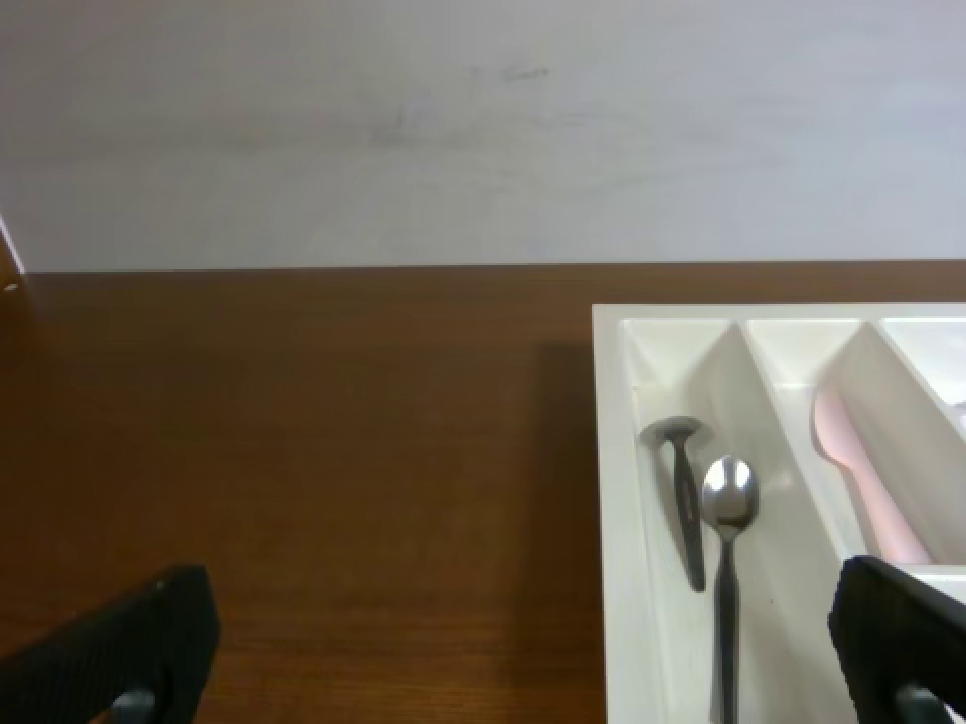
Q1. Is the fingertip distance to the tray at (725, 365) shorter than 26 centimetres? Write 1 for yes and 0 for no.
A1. 0

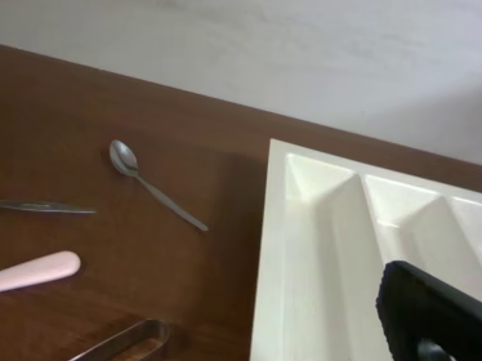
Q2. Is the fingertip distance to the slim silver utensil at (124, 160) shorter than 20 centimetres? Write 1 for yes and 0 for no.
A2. 0

